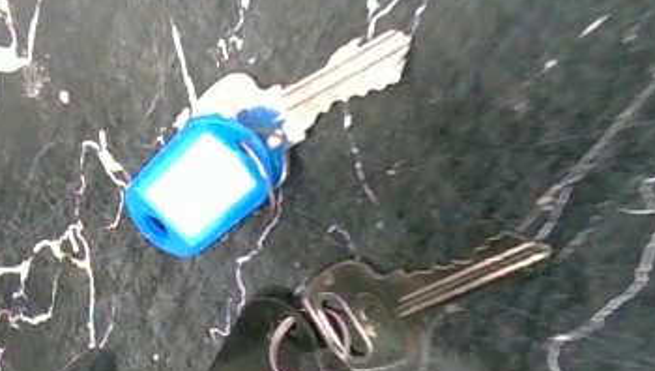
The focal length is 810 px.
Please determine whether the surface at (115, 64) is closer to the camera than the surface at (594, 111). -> no
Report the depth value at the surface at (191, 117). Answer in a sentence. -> In this image, the depth of the surface at (191, 117) is roughly 176 millimeters.
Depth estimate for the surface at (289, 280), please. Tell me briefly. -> The depth of the surface at (289, 280) is 176 millimeters.
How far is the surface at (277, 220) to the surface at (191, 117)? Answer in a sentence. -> The vector from the surface at (277, 220) to the surface at (191, 117) has a length of 29 millimeters.
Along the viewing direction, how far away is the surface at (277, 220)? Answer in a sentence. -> The distance from the camera to the surface at (277, 220) is 172 millimeters.
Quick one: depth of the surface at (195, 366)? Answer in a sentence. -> From where the picture was taken, the surface at (195, 366) is about 201 millimeters away.
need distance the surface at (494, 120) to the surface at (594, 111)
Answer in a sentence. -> A string stretched from the surface at (494, 120) to the surface at (594, 111) would measure 16 millimeters.
